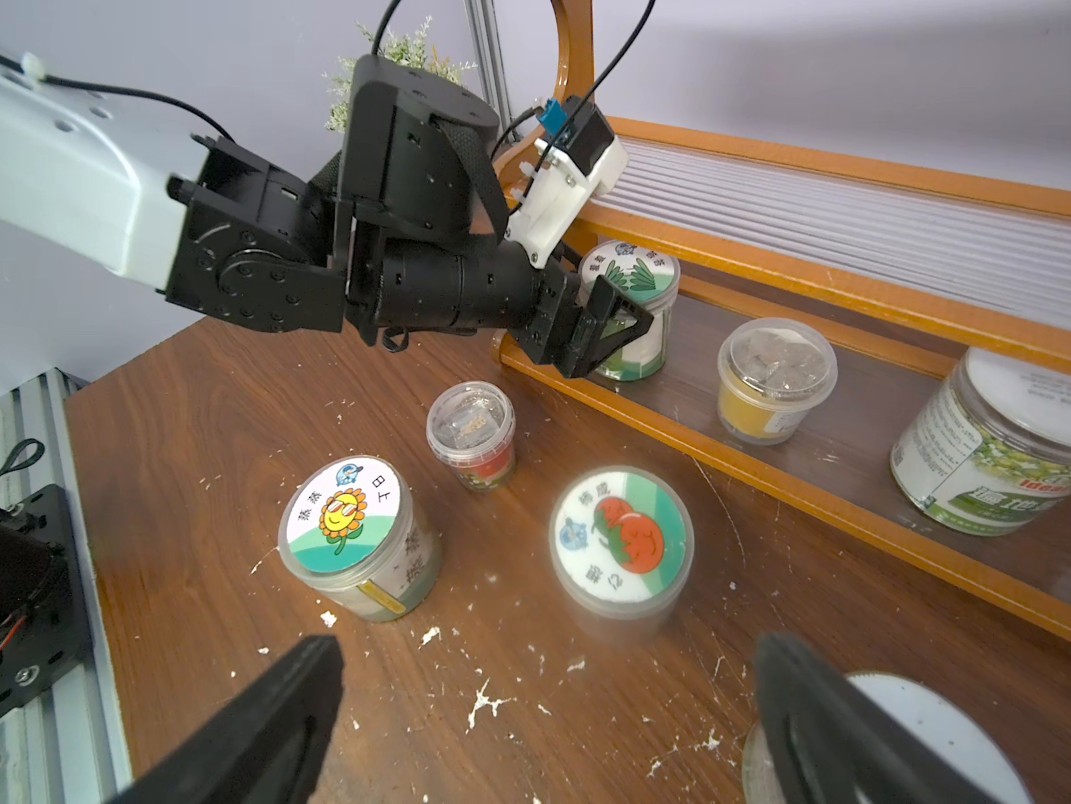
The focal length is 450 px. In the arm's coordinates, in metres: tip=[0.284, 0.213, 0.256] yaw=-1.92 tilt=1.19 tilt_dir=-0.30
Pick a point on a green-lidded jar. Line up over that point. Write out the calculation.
Green-lidded jar: pixel (630, 271)
Where the gripper would land: (569, 774)
Error right in the picture ~ 0.068 m
Error up in the picture ~ 0.276 m
Picture right, in the arm's axes = (cos(yaw), sin(yaw)) = (cos(-1.92), sin(-1.92)) = (-0.342, -0.940)
Picture up, in the arm's axes = (-sin(yaw), cos(yaw)) = (0.940, -0.342)
Move = error right * picture right + error up * picture up = 0.068 * (-0.342, -0.940) + 0.276 * (0.940, -0.342) = (0.236, -0.158) m
Goal = tip + move = (0.284, 0.213) + (0.236, -0.158) = (0.520, 0.055) m
Distance to move = sqrt(0.236**2 + (-0.158)**2) = 0.284 m
Already lined up (within 0.02 m)? 0.284 >= 0.02, so no
